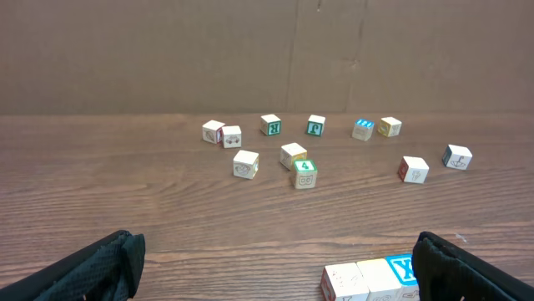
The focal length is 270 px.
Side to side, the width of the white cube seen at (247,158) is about 4cm.
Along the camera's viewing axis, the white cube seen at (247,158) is 40cm out.
